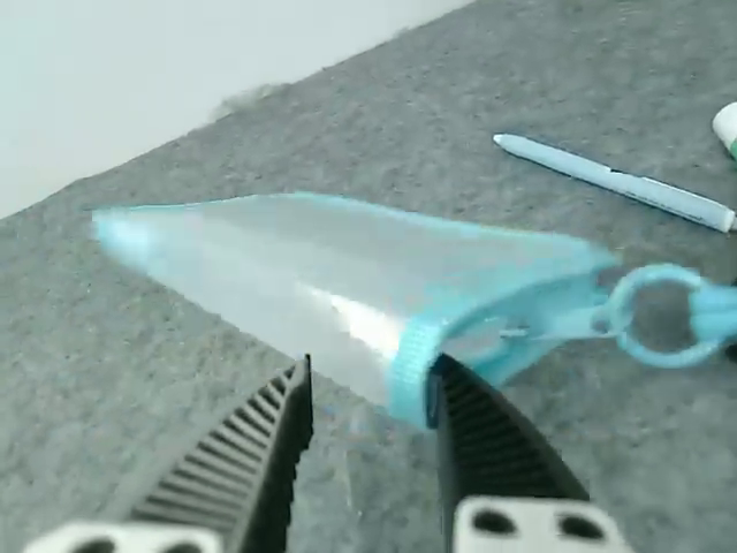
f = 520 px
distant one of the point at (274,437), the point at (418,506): the point at (418,506)
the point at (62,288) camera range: 35.1 centimetres
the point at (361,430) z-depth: 22.8 centimetres
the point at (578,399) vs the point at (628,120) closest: the point at (578,399)
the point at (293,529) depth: 21.0 centimetres
